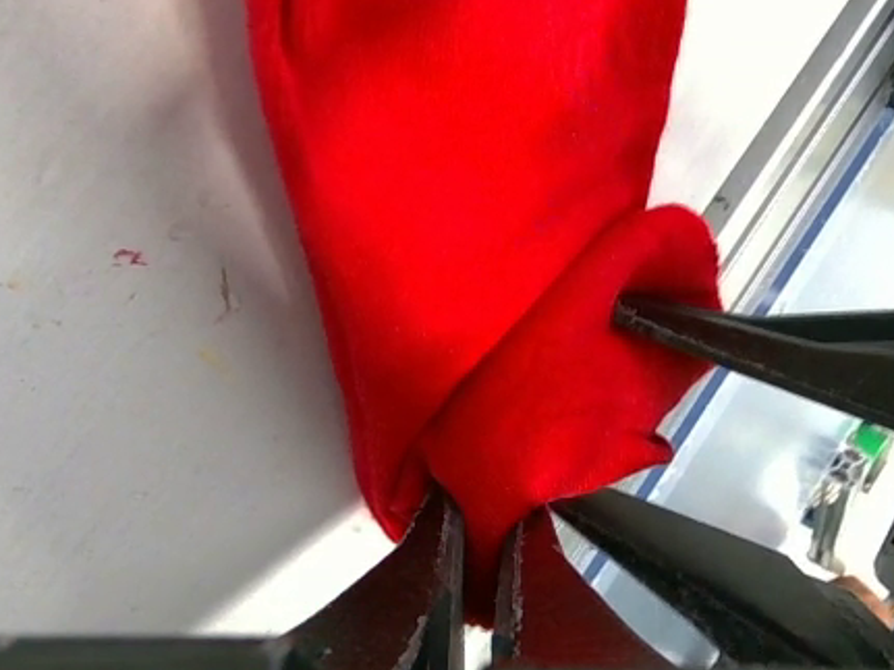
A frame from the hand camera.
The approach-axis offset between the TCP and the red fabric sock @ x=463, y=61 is 2.3 cm.
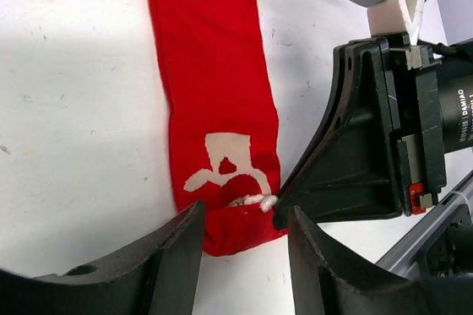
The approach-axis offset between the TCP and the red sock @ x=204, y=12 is 13.3 cm.
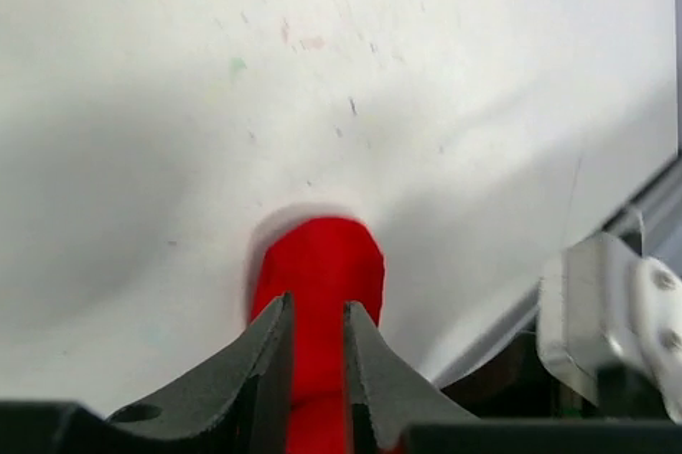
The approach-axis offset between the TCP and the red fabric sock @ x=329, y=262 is 8.7 cm.
